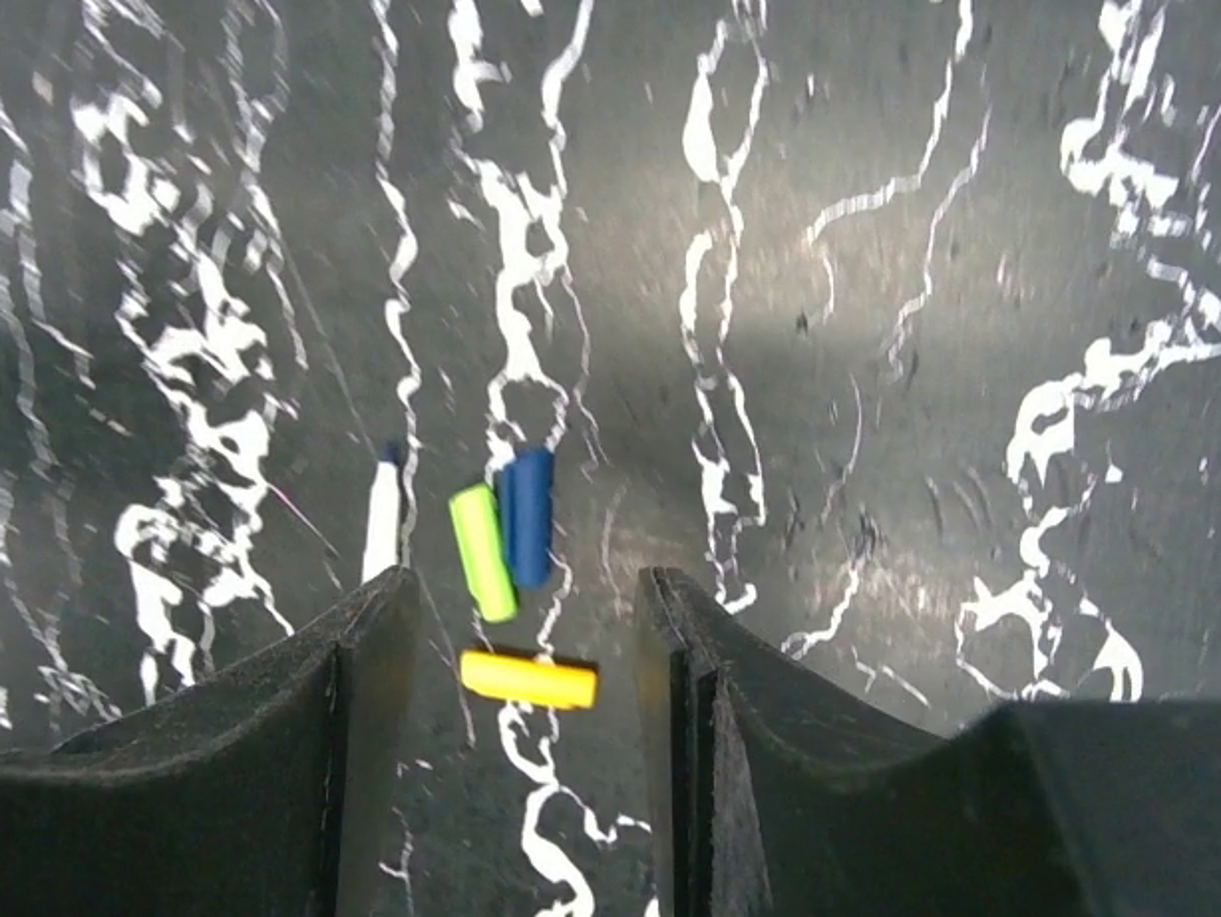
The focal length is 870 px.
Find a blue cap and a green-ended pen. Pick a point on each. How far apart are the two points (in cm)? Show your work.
Blue cap: pixel (525, 476), depth ≈ 25.8 cm
Green-ended pen: pixel (474, 502), depth ≈ 26.4 cm
Offset in the image plane ≈ 1.8 cm
Depth offset = 26.4 - 25.8 = 0.6 cm
Total distance = √(offset in the image plane² + depth offset²) = √(1.8² + 0.6²) = 1.9 cm
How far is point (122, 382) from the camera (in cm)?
28.8
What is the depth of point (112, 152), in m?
0.274
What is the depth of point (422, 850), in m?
0.298
